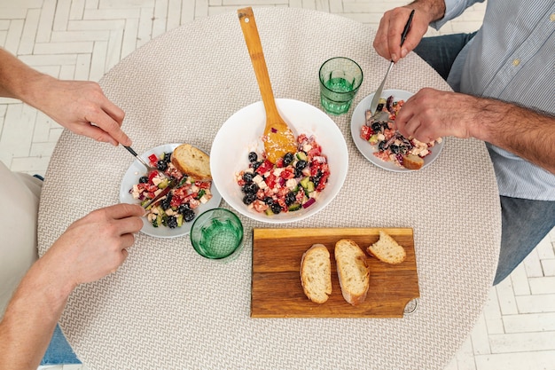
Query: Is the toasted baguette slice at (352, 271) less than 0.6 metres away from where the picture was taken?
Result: no
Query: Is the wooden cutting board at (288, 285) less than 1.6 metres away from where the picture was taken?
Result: yes
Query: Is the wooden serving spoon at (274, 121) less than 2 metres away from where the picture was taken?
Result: yes
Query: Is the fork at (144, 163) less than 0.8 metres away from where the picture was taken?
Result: no
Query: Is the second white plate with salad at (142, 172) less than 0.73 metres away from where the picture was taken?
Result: no
